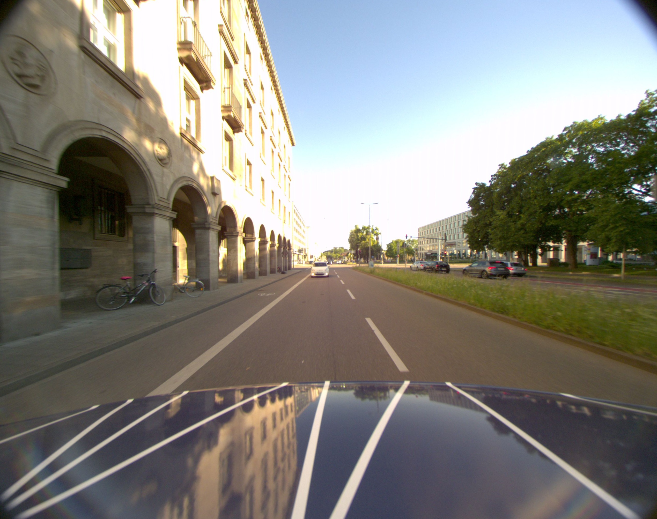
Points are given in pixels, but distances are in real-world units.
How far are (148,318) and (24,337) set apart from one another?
7.53 feet

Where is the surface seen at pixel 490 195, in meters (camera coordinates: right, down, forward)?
(22.48, -8.80, 32.93)

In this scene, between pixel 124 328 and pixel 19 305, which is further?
pixel 124 328

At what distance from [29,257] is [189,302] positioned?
4682 mm

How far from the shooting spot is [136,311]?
7.26 m

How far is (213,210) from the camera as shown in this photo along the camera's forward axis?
11.7 metres

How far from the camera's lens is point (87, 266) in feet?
28.8

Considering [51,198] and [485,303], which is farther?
[485,303]

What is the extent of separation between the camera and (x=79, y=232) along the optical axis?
8.70m

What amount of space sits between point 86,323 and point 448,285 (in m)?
12.5

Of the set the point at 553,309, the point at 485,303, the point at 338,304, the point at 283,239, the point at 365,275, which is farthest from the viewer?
the point at 283,239

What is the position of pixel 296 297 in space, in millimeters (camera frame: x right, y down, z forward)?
(-1497, 1757, 10817)

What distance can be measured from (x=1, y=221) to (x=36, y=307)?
1682 millimetres

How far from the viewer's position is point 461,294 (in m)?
8.86

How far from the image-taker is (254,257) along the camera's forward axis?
730 inches

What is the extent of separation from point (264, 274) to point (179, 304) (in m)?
13.7

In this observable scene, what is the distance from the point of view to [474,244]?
37.4m

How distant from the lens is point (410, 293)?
11.0 m

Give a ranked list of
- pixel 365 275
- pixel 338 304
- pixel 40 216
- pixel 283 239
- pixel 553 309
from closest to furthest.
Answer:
pixel 40 216, pixel 553 309, pixel 338 304, pixel 365 275, pixel 283 239

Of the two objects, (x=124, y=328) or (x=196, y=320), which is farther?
(x=196, y=320)

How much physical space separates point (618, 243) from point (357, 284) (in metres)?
19.0

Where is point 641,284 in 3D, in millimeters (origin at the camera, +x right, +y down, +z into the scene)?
(20109, 1627, 15173)

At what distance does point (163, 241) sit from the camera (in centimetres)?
820
